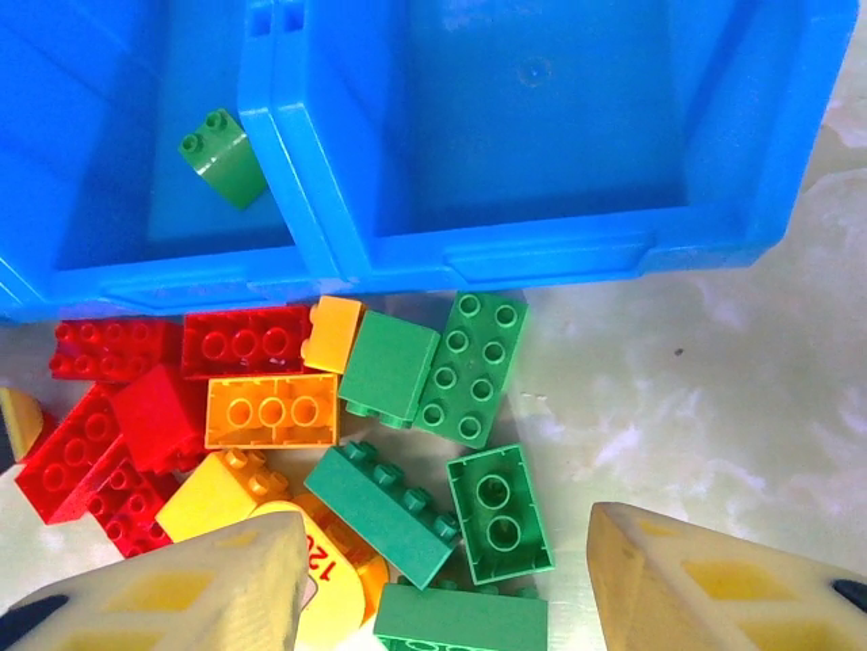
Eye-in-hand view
Which one is less far from the gripper tips: the small green brick near (393, 351) or the green lego near (218, 149)?
[a] the green lego [b] the small green brick
Answer: [b] the small green brick
